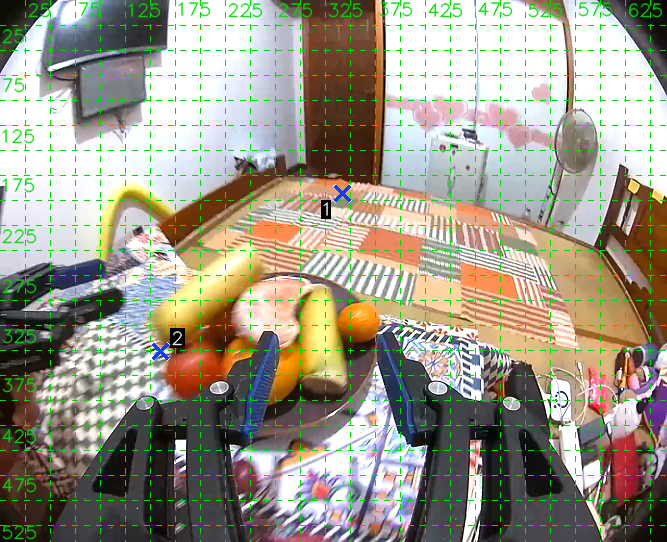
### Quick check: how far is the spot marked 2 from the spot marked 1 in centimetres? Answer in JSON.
{"estimate_cm": 102.4}

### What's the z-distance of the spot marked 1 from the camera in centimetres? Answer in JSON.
{"estimate_cm": 111.6}

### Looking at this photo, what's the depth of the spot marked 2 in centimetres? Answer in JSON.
{"estimate_cm": 23.8}

